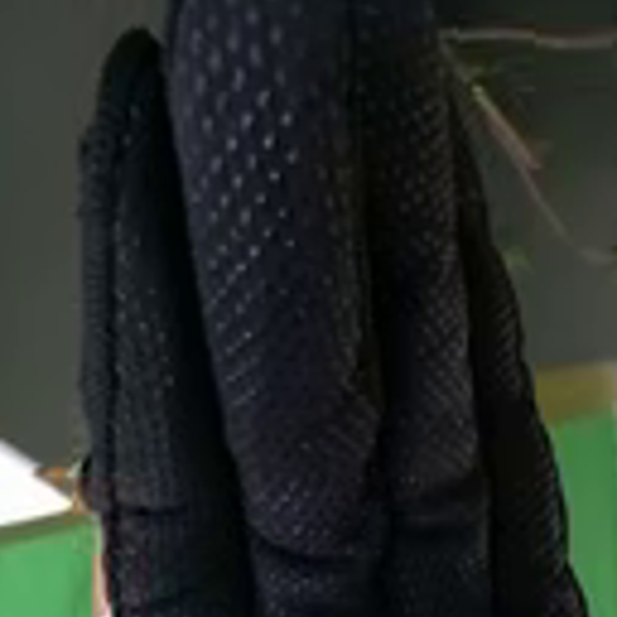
How far into the scene is the point at <614, 590>, counting from the camera?
A) 111.0 centimeters B) 58.6 centimeters
A
At what distance from the camera does the point at <31, 436> appear?
A) 28.5 centimeters B) 60.7 centimeters C) 13.4 centimeters D) 6.3 centimeters
A
is the point at <40, 60> more distant from the lens than the point at <36, 344>
A) Yes B) No
B
How far into the scene is the point at <12, 209>, counting from the camera?
A) 22.9 centimeters B) 16.3 centimeters
B
